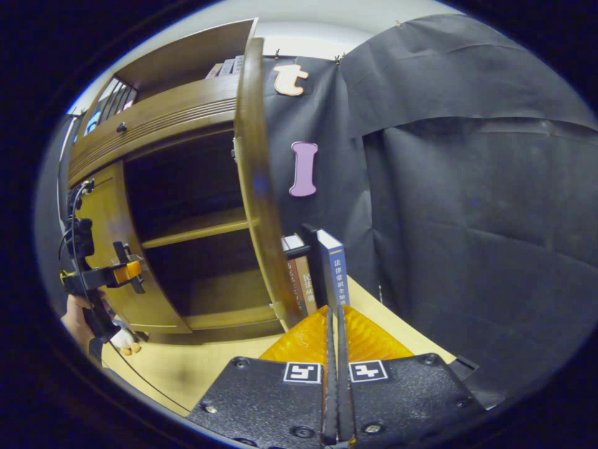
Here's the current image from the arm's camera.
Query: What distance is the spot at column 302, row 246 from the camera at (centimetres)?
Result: about 47.7 cm
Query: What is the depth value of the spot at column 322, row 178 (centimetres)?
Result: about 102.2 cm
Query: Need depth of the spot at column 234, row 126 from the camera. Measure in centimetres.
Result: about 33.3 cm
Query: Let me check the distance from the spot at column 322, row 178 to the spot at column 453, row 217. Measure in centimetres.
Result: about 70.0 cm
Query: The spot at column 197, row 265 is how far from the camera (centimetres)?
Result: about 72.1 cm
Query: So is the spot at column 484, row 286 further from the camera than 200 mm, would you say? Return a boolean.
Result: true
